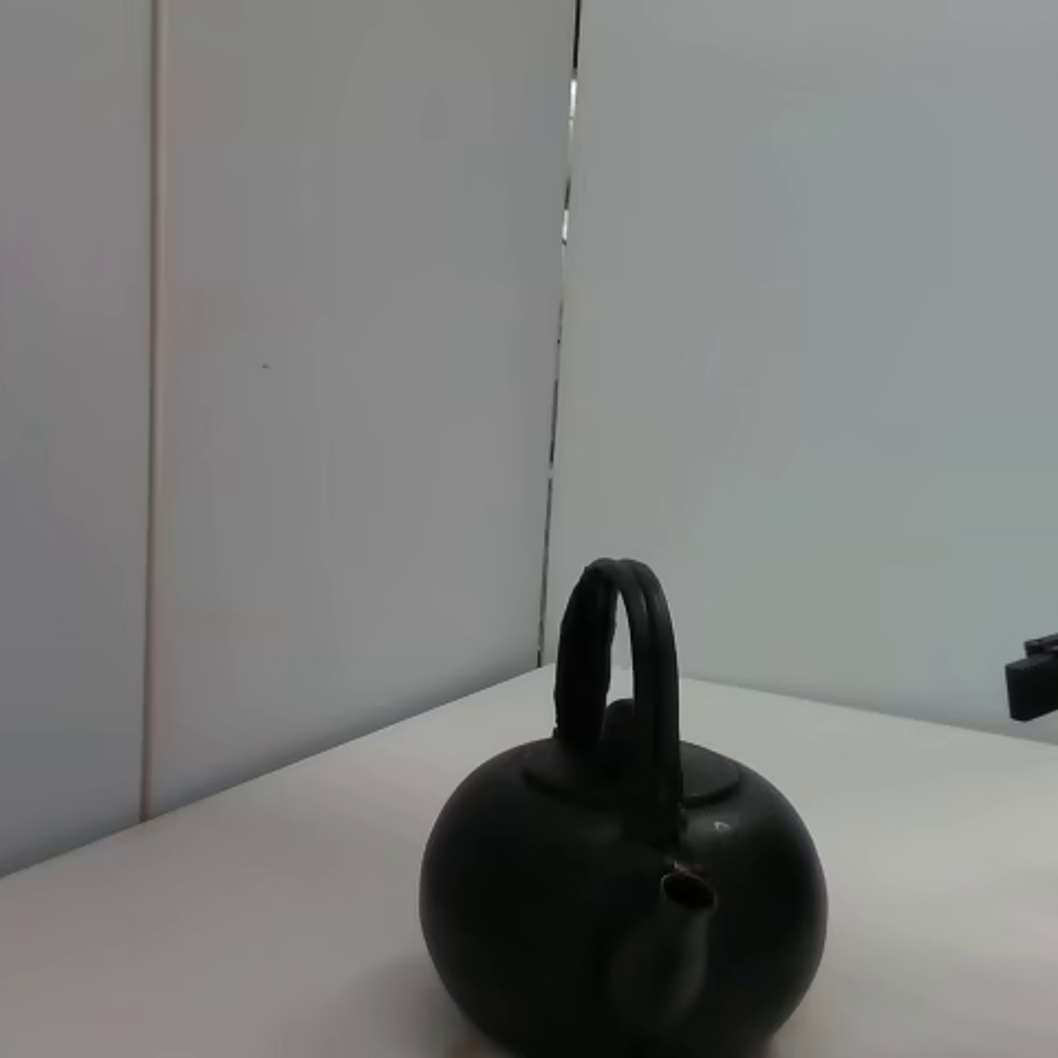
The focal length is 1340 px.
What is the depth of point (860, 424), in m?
0.851
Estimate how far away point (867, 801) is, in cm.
69.5
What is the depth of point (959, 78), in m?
0.799
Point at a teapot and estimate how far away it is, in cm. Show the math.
Location: (622, 887)
Opposite edges: (430, 953), (742, 766)
Span in the image = √((742 - 430)² + (953 - 766)²) = 364 px
True span ≈ 11.4 cm
Depth = focal length · true span / span in the image = 1340 · 11.4 / 364 = 42.0 cm
